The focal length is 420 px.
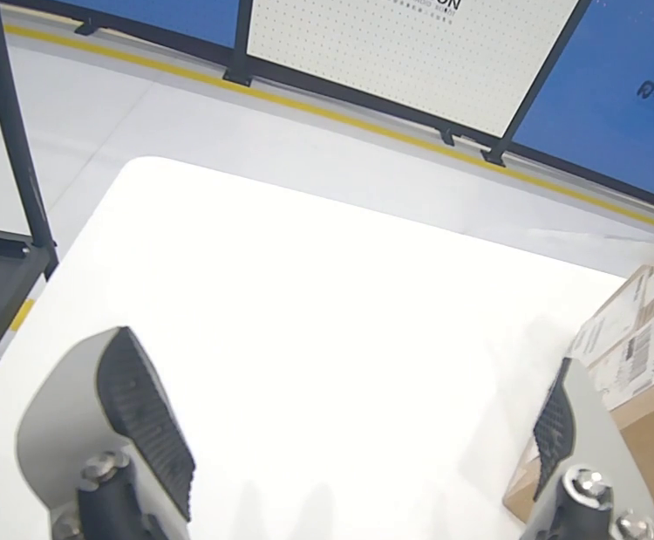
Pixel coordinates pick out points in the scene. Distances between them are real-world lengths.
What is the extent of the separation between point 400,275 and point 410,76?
7.204 ft

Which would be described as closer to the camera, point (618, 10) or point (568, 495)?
point (568, 495)

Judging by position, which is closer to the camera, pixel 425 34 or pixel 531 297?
pixel 531 297

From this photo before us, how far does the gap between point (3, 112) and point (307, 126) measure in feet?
5.707

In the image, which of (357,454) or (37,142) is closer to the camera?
(357,454)

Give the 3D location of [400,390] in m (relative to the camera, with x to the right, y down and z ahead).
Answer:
(0.058, 0.093, 0.314)

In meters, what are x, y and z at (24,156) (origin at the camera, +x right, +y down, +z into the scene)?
(-0.373, -0.139, 0.545)

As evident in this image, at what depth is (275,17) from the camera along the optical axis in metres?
2.188

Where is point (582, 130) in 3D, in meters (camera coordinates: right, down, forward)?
(1.463, -0.808, 2.432)

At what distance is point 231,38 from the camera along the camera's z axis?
2253 millimetres

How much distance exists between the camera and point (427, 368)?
33.7 cm

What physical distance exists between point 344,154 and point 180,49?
1.033m

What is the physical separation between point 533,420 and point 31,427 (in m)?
0.346

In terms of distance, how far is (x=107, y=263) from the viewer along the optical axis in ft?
1.091

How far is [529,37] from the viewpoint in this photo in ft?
7.106

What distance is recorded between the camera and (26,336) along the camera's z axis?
26.9cm

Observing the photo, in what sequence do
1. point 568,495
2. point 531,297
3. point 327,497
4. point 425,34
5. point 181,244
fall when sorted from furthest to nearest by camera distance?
point 425,34
point 531,297
point 181,244
point 327,497
point 568,495

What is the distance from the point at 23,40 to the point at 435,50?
191.7 cm

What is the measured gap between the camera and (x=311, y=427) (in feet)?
0.891

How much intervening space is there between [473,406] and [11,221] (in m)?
1.362

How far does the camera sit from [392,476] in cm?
25.8

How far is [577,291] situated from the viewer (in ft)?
1.573

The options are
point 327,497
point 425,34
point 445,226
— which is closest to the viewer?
point 327,497
